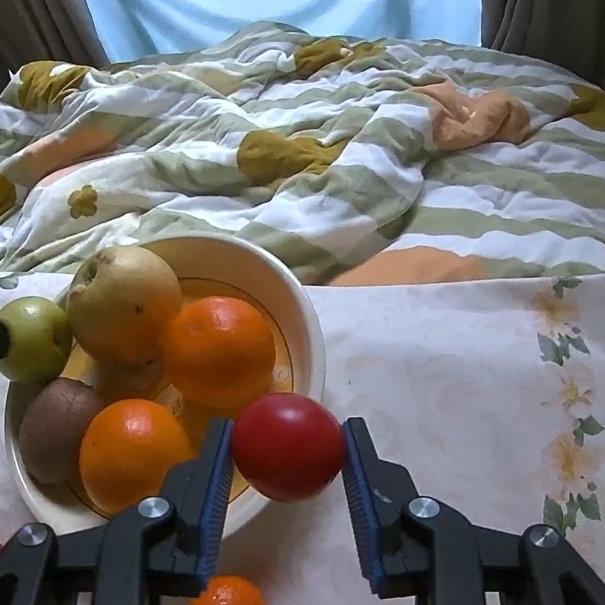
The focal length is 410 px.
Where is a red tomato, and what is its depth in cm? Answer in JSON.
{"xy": [289, 445], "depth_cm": 10.0}
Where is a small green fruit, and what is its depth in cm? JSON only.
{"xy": [38, 328], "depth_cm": 19.8}
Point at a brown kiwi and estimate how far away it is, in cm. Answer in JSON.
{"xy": [57, 418], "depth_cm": 18.9}
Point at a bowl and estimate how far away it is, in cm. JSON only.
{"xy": [208, 263], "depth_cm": 26.1}
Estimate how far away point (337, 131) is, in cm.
64.7
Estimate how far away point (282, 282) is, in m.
0.223
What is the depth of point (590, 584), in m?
0.045
